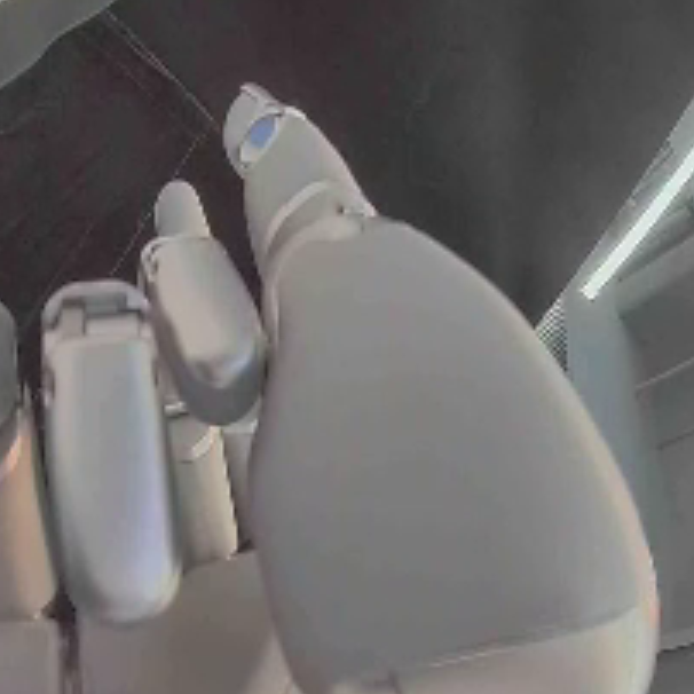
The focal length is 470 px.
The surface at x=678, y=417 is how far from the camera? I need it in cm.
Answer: 238.9 centimetres or so.
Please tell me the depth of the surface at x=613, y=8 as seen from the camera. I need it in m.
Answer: Approximately 0.890 metres.
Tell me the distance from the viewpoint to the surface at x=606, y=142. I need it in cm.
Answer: I'd say 107.6 centimetres.
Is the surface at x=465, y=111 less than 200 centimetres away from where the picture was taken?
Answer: yes
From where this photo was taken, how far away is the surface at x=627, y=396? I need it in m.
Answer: 2.370 metres or so.
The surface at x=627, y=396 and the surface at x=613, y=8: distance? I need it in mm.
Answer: About 1954 millimetres, straight-line.
